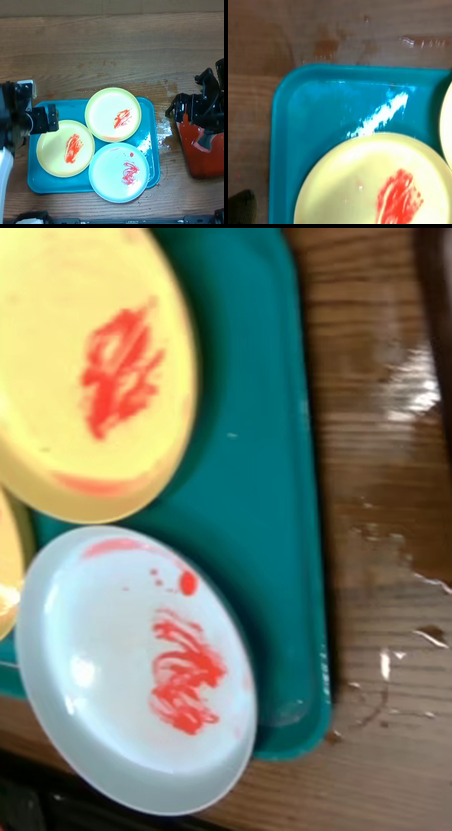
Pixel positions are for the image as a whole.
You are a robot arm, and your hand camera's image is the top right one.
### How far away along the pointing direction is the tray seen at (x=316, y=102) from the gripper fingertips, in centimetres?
16.6 cm

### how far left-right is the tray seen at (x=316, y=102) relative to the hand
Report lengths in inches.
Left by 2.1 in

